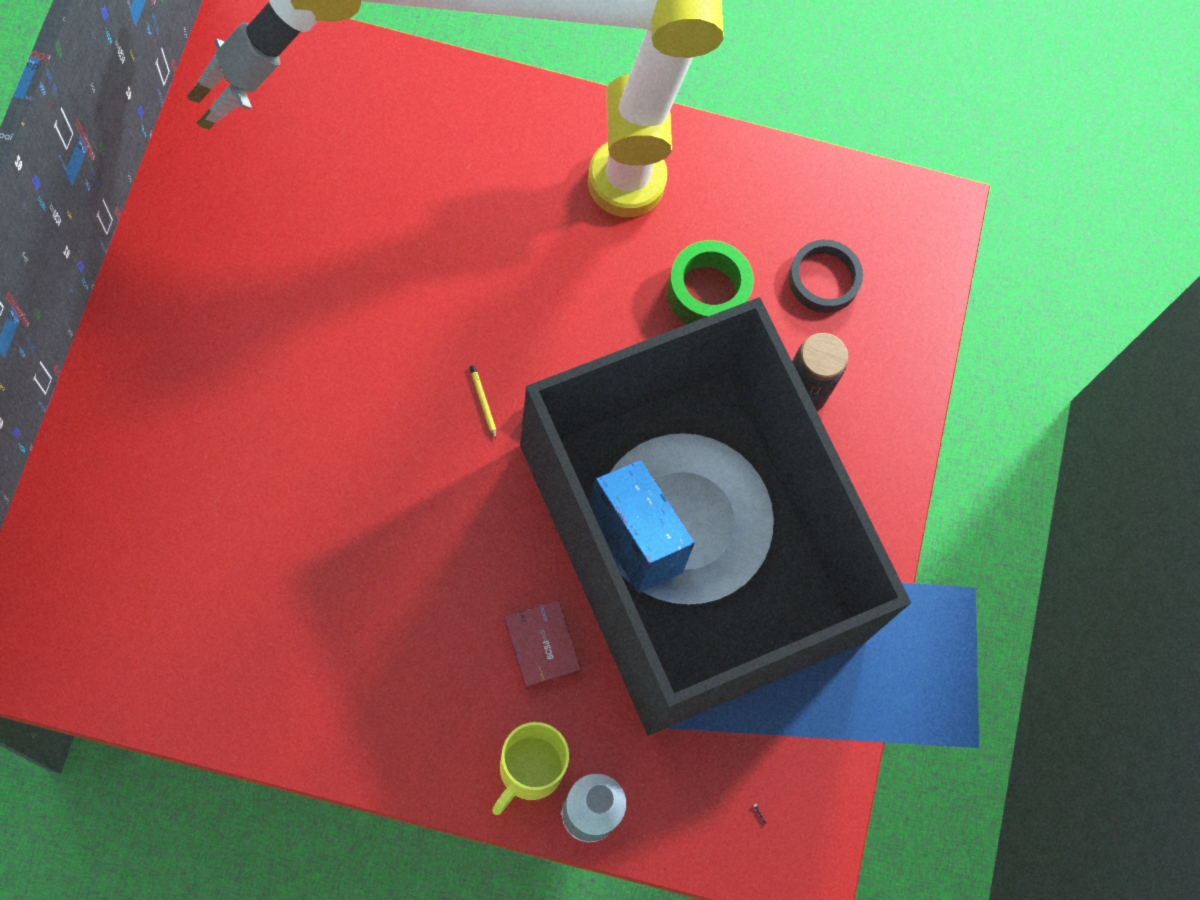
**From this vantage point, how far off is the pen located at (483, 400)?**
6.9ft

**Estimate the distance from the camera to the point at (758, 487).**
6.9ft

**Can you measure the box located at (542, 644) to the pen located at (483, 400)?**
1.1ft

